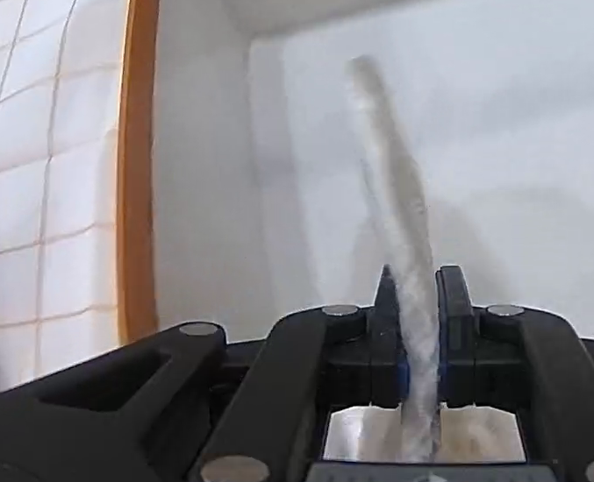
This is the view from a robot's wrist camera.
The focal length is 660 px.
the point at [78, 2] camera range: 0.353 m
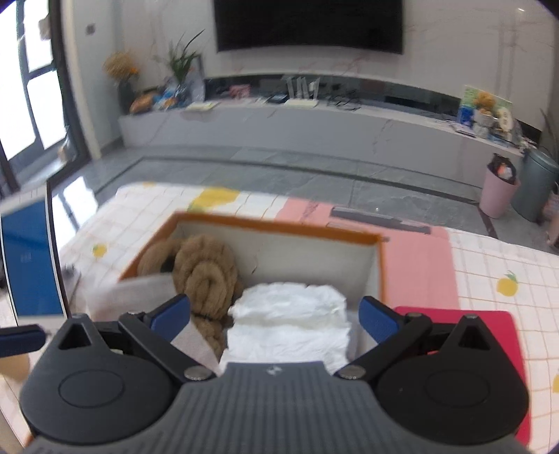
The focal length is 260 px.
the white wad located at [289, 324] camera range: 0.219 m
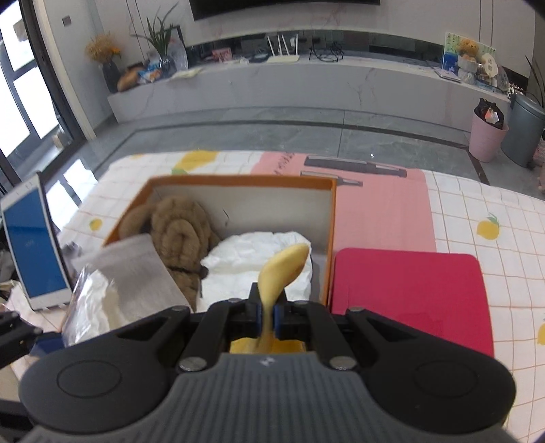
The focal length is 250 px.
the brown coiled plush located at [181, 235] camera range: 0.250 m
